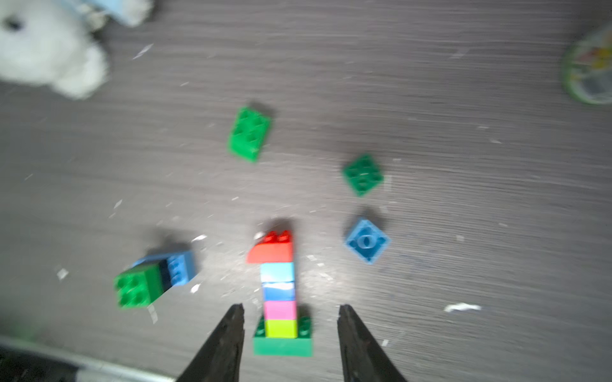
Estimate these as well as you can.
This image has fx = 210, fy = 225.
Query: Starting at the green square brick at (251, 125) and applying the offset to the curved green brick at (139, 288) twice, on which side of the curved green brick at (139, 288) do you land, right or left?
Result: left
Query: If image x increased to the left instead, would the x of the teddy bear minus the x of the light blue brick at (368, 240) be negative or positive?
Result: positive
Query: Viewing this photo upside down, on which side of the teddy bear does the green square brick at (251, 125) appear: right or left?
Result: left
Query: Which direction in the camera image, right or left, would you advise sending the gripper so it ends up nearer the curved green brick at (139, 288)?
Result: left
